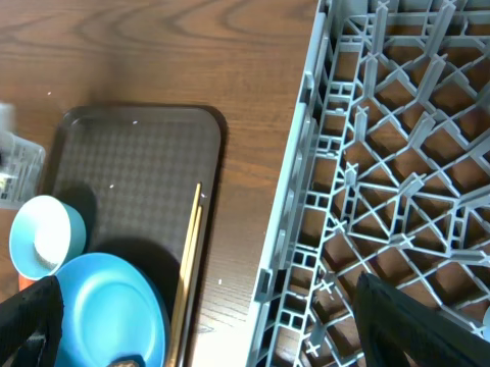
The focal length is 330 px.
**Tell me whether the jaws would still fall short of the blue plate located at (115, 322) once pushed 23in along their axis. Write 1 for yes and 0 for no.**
0

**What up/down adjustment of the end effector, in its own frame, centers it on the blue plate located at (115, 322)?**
down 11.4in

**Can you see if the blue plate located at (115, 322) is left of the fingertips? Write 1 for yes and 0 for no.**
1

